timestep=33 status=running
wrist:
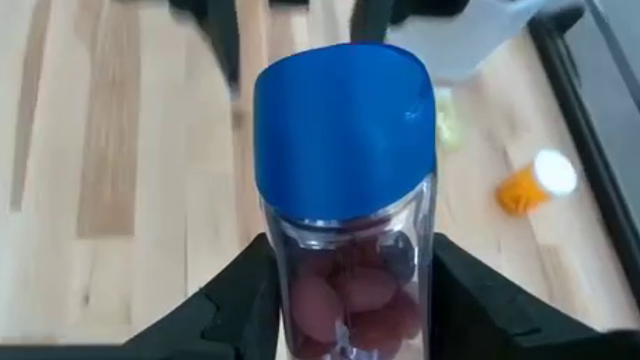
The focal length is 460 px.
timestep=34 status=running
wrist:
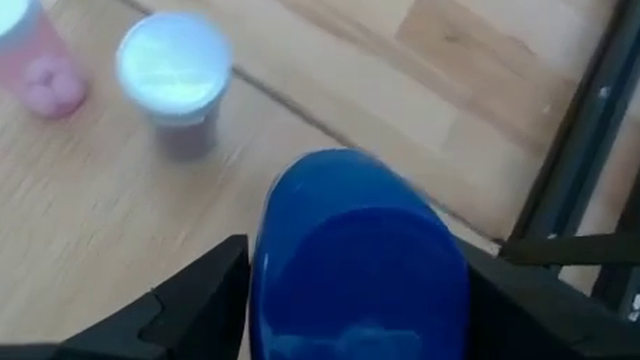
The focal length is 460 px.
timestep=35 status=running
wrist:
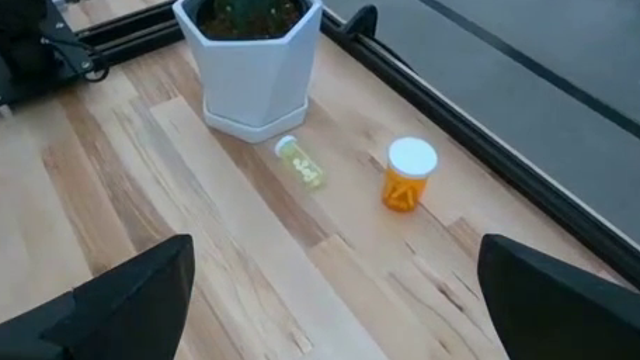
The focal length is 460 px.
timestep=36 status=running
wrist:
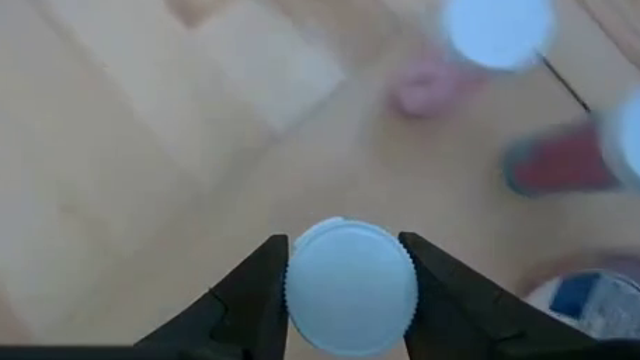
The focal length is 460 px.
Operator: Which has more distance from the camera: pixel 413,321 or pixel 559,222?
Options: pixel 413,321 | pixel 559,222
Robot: pixel 559,222
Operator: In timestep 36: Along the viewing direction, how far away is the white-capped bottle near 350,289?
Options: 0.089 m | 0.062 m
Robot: 0.089 m
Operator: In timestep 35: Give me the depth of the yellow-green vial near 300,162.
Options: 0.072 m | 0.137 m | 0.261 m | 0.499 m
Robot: 0.499 m
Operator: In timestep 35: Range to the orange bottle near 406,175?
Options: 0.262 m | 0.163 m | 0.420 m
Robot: 0.420 m
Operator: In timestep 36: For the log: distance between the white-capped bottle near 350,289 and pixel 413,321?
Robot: 0.014 m
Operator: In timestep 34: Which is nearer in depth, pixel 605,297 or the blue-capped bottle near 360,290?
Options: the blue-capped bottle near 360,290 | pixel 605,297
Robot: the blue-capped bottle near 360,290
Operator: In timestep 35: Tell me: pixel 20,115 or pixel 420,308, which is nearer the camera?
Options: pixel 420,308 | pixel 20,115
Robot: pixel 420,308
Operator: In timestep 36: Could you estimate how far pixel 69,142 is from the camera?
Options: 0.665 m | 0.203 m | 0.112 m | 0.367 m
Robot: 0.203 m
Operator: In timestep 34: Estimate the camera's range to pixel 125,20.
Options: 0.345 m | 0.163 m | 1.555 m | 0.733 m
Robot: 0.163 m
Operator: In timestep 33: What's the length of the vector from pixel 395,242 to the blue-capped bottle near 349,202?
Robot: 0.012 m
